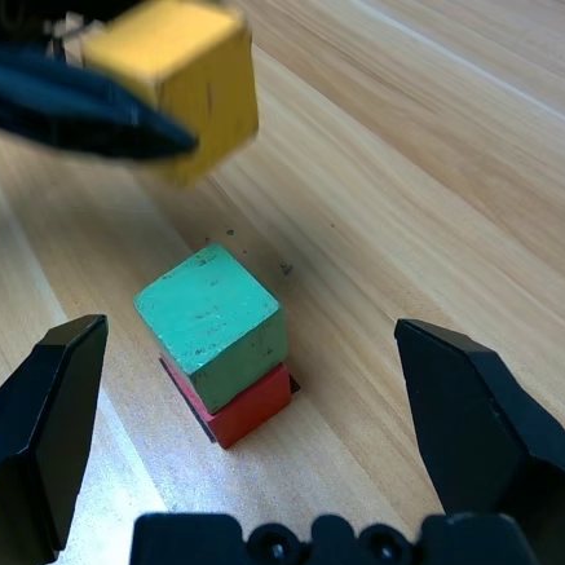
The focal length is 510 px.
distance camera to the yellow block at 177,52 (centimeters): 15.2
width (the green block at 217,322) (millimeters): 41
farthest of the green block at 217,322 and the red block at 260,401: red block
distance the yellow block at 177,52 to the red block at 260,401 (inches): 5.3
